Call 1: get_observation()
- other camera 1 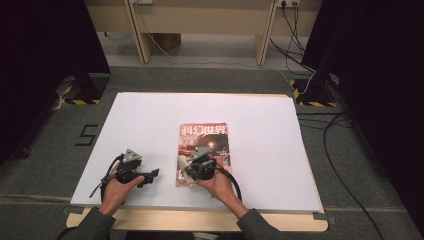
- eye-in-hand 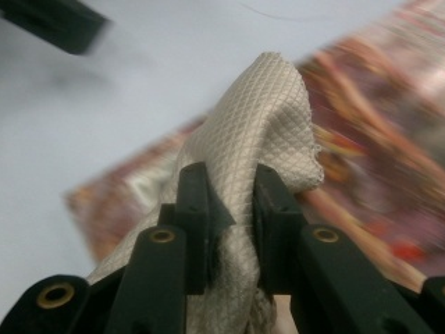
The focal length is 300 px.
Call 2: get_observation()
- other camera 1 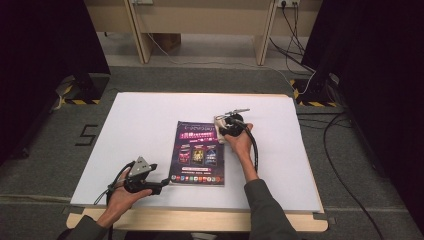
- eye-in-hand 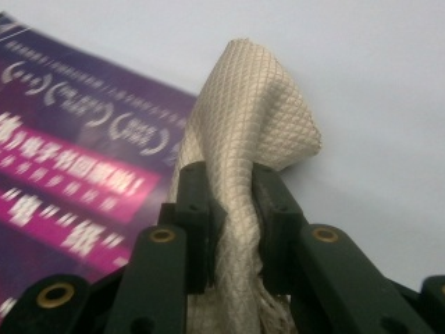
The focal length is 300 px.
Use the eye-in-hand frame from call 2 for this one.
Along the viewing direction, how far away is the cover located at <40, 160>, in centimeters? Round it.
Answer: Approx. 13 centimeters
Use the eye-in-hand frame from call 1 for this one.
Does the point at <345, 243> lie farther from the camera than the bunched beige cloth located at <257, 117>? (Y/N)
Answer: N
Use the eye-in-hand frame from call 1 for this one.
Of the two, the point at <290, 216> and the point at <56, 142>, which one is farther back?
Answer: The point at <56, 142>
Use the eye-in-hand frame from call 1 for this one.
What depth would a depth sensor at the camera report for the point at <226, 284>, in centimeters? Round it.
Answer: Approx. 8 centimeters
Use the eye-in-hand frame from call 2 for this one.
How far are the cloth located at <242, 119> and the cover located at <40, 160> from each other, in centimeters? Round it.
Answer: Approx. 10 centimeters
